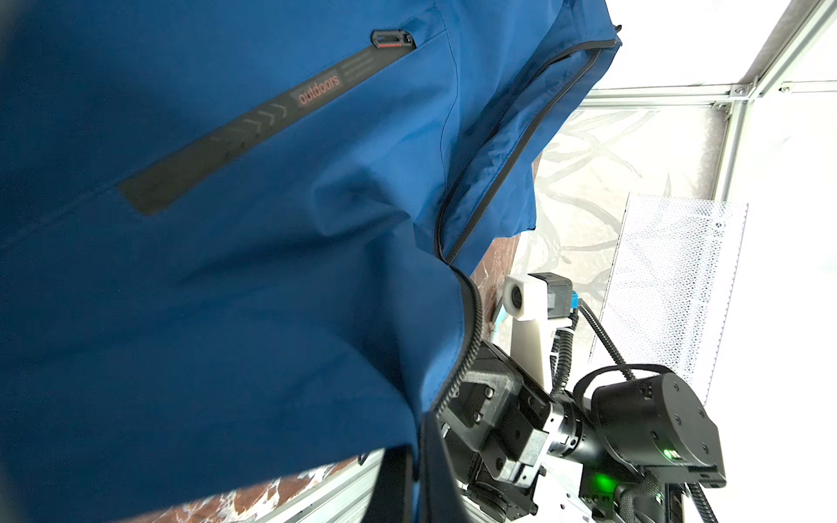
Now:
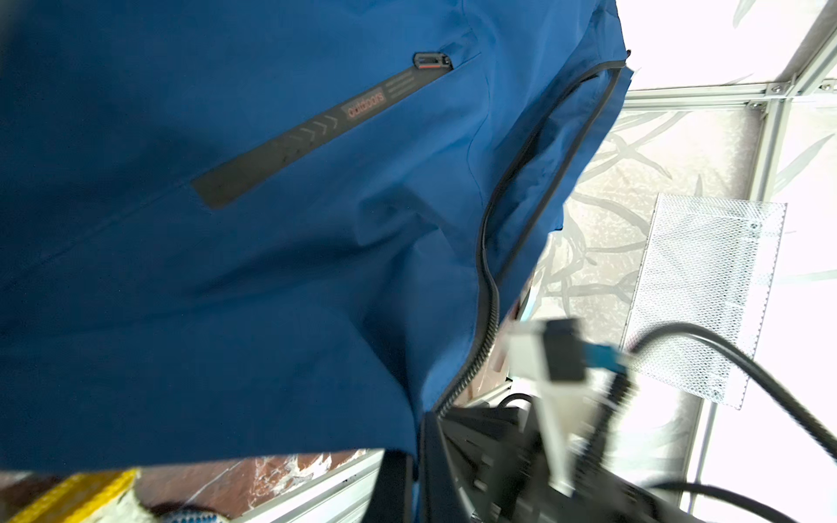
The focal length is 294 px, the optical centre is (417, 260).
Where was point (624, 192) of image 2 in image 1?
[597, 191]
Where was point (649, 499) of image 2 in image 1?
moved
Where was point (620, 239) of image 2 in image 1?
[594, 238]
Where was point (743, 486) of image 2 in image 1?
hidden
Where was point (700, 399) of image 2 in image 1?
hidden
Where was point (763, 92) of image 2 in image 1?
[727, 93]
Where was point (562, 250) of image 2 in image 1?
[538, 249]
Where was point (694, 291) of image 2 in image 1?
[663, 289]
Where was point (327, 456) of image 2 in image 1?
[274, 493]
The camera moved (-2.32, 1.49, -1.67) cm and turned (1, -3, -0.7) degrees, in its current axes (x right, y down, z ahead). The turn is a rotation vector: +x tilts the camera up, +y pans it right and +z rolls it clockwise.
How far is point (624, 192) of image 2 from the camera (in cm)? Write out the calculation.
In image 1: (597, 191)
Lens distortion: small
Without the rotation = (597, 191) rotated by (-1, 3, 0.7) degrees = (619, 196)
Disparity in x = 619 - 624 = -5 px, too small to triangulate
Estimated depth: about 73.0 cm
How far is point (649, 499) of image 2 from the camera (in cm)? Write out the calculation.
In image 1: it moved, so can't triangulate
Estimated depth: about 18.3 cm
